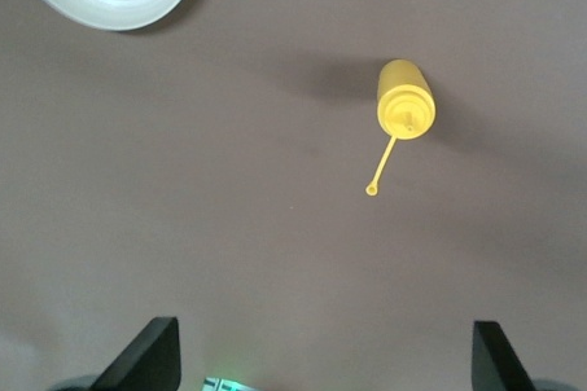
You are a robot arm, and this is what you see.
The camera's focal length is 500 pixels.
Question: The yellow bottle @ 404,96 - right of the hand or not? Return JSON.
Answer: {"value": true}

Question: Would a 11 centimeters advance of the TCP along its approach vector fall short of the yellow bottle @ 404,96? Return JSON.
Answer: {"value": true}

